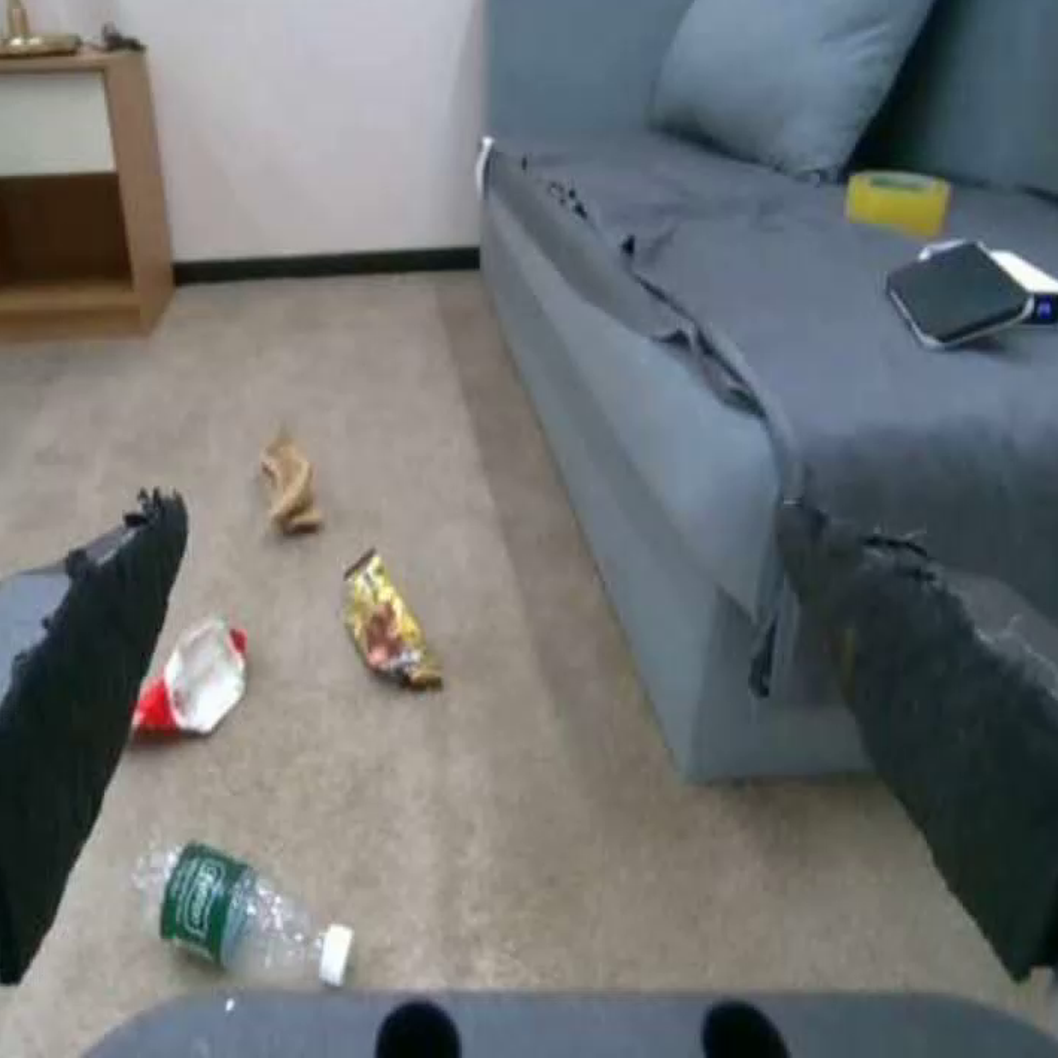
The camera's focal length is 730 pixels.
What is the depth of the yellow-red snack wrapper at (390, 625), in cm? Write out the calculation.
Real size: about 7.2 cm
Edges: (357, 644), (412, 614)
Apparent size = sqrt((412 - 357)^2 + (644 - 614)^2) = 63 px
Distance = focal length * real size / apparent size = 730 * 7.2 / 63 = 83.4 cm
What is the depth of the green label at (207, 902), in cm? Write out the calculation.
Real size: about 5.7 cm
Edges: (168, 883), (236, 916)
Apparent size = sqrt((236 - 168)^2 + (916 - 883)^2) = 76 px
Distance = focal length * real size / apparent size = 730 * 5.7 / 76 = 54.8 cm
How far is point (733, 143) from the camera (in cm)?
134.2
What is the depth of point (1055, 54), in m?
1.01
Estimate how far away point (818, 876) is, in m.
0.64
